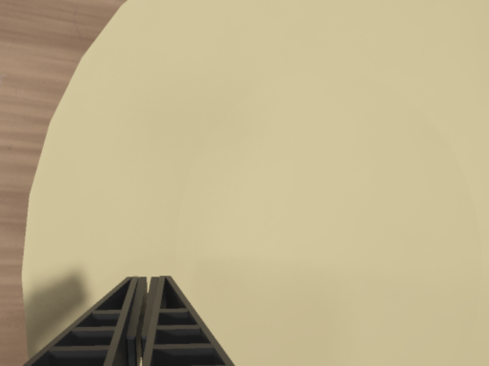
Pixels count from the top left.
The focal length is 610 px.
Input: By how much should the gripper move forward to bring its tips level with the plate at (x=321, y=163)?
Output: Approximately 0.072 metres.
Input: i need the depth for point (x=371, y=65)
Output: Approximately 0.252 metres.
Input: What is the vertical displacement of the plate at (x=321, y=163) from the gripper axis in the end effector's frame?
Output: Up: 0.018 metres.
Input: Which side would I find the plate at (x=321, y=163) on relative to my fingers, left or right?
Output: Right.
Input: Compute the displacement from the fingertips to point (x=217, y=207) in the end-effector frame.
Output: Right: 0.020 metres; up: 0.009 metres; forward: 0.048 metres.
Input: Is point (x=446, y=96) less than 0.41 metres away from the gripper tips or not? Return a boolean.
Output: True
